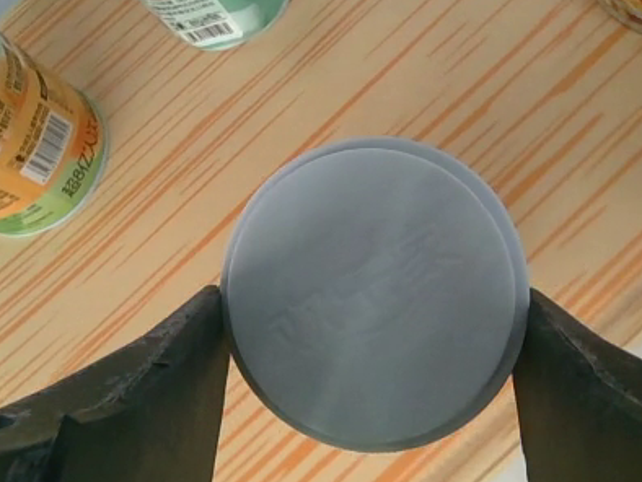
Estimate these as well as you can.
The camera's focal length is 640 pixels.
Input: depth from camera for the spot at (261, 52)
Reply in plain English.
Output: Roughly 27.7 cm from the viewpoint.
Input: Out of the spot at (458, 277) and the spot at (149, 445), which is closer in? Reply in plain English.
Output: The spot at (149, 445) sits closer.
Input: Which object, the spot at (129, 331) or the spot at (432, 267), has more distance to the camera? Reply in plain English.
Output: It would be the spot at (129, 331).
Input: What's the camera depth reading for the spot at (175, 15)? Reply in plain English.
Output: Maybe 26.1 cm.
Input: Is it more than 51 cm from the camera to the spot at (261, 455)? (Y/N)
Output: N
